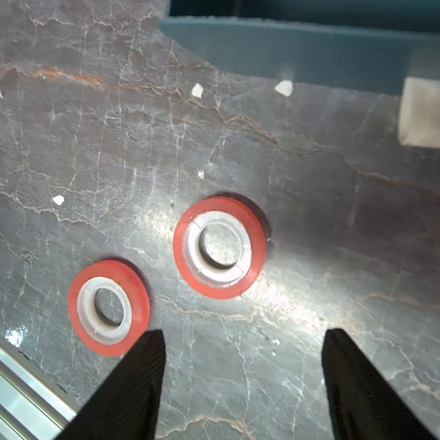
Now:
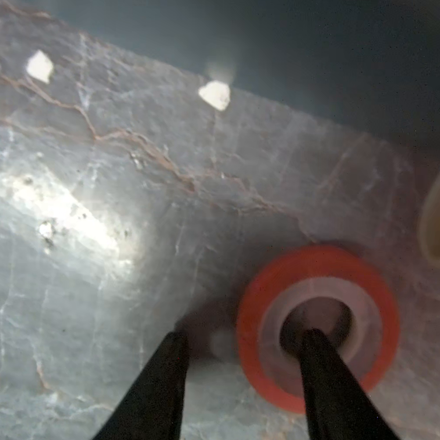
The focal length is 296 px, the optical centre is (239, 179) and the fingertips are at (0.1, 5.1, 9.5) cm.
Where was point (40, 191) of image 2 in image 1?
[199, 153]
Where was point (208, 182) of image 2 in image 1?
[284, 138]
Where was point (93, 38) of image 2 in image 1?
[221, 72]
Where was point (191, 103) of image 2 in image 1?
[271, 95]
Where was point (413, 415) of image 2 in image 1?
out of view
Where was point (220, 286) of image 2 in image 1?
[297, 202]
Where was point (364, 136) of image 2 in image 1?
[381, 96]
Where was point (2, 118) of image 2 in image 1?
[181, 118]
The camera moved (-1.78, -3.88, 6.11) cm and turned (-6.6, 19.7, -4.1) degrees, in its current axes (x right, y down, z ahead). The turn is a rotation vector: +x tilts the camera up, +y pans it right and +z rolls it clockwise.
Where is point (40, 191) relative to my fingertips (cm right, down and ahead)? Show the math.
In image 1: (199, 153)
Lens distortion: small
Corrected for the turn = (199, 153) rotated by (6.6, -19.7, 4.1) degrees = (87, 105)
Shift in y = 105 - 191 = -86 px
Pixels from centre = 105 - 179 = -74 px
Depth = (focal length * move down - pixels from centre * move ahead) / shift = (296 * (-3.88) - (-74) * 6.11) / (-86) = (-1148.48 - (-452.14)) / (-86) = -696.34 / (-86) = 8.1 cm
Right of the camera = (x - centre x) * depth / focal length = (40 - 239) * 8.1 / 296 = -5.4 cm
Down from the camera = (y - centre y) * depth / focal length = (191 - 179) * 8.1 / 296 = 0.3 cm
Offset = (right, down, depth) - fingertips = (-5.4, 0.3, 8.1) - (0.1, 5.1, 9.5) = (-5.5, -4.8, -1.4) cm
Between the fingers? no
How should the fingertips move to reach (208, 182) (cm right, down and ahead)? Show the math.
In image 1: (284, 138)
Lens distortion: small
Corrected for the turn = (284, 138) rotated by (6.6, -19.7, 4.1) degrees = (185, 102)
Shift in y = 102 - 182 = -80 px
Pixels from centre = 102 - 179 = -77 px
Depth = (focal length * move down - pixels from centre * move ahead) / shift = (296 * (-3.88) - (-77) * 6.11) / (-80) = (-1148.48 - (-470.47)) / (-80) = -678.01 / (-80) = 8.5 cm
Right of the camera = (x - centre x) * depth / focal length = (208 - 239) * 8.5 / 296 = -0.9 cm
Down from the camera = (y - centre y) * depth / focal length = (182 - 179) * 8.5 / 296 = 0.1 cm
Offset = (right, down, depth) - fingertips = (-0.9, 0.1, 8.5) - (0.1, 5.1, 9.5) = (-1.0, -5.0, -1.0) cm
Between the fingers? no
